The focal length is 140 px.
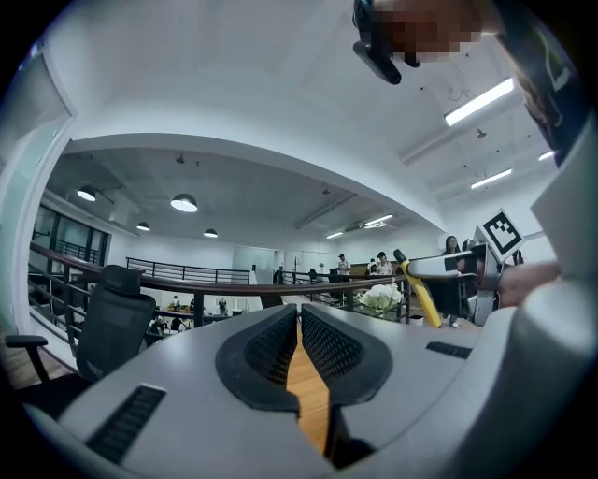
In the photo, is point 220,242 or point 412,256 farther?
point 220,242

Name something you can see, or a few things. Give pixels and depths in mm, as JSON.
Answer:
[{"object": "knife", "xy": [419, 289], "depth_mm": 179}]

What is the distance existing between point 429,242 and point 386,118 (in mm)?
4638

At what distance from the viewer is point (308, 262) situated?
6563mm

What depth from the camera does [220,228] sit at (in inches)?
224.64

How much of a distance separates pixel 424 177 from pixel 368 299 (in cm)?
457.5

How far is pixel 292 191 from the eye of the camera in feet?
14.28

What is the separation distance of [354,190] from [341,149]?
1.889 ft

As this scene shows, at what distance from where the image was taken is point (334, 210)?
534.5 centimetres

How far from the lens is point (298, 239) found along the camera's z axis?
721.5 cm

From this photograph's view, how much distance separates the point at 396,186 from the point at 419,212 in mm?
807

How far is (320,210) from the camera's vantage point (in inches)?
219.36

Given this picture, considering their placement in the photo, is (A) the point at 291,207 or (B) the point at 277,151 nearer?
(B) the point at 277,151

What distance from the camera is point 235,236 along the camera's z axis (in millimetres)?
6010

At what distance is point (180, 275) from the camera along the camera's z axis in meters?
5.12

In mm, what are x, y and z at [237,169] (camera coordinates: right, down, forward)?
(-1578, -1760, 3256)

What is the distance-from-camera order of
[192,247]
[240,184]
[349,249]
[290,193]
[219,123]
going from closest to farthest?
[219,123] → [240,184] → [290,193] → [192,247] → [349,249]

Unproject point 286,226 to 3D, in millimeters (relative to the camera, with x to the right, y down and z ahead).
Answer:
(-647, -570, 7044)
